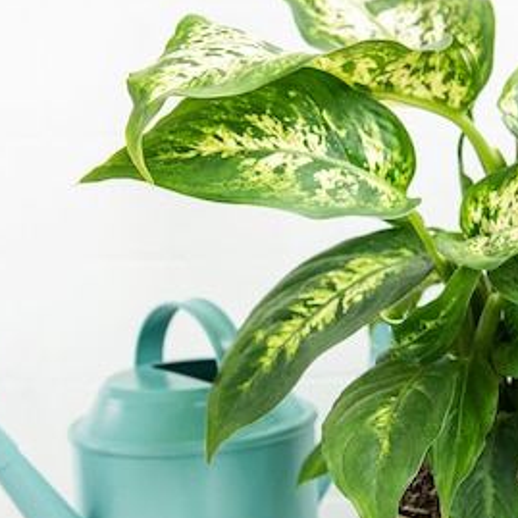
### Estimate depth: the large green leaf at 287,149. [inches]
39.4

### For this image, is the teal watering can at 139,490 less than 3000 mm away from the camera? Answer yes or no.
Yes

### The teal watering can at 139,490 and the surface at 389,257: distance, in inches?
9.7

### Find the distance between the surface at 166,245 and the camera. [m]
1.415

